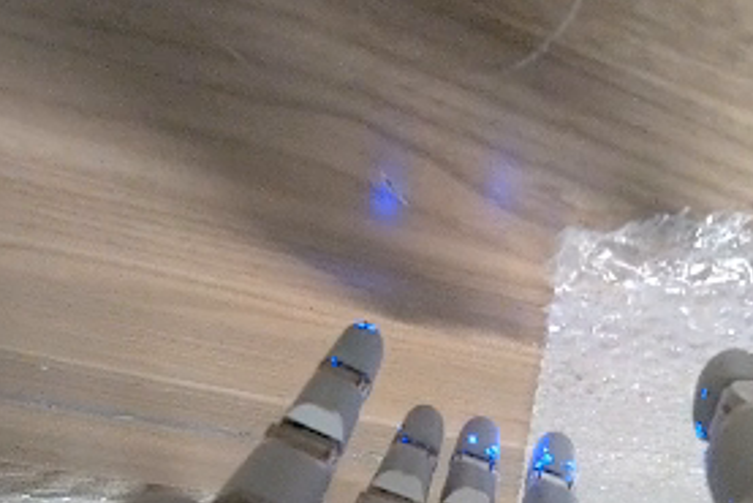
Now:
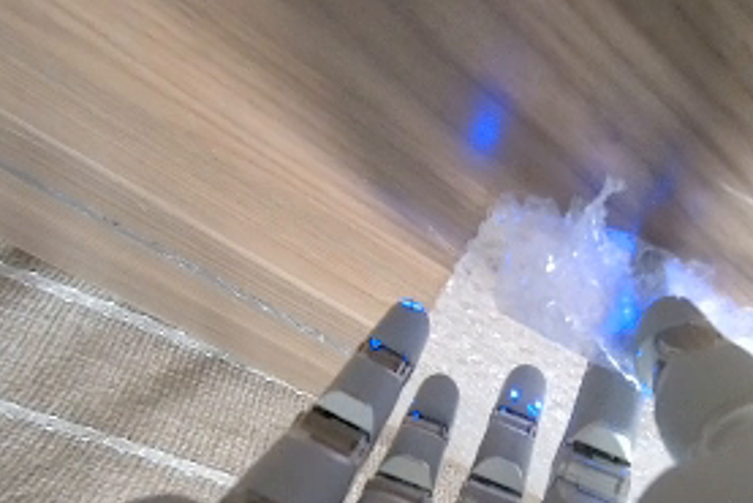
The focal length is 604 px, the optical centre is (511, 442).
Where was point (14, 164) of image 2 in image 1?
[231, 332]
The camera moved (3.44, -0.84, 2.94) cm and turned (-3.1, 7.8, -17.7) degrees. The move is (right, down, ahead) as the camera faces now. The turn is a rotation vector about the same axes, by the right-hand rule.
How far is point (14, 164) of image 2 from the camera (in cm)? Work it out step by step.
Match in image 1: (231, 332)
Lens distortion: small, but non-square pixels can throw off triangulation
Depth ~ 19.1 cm
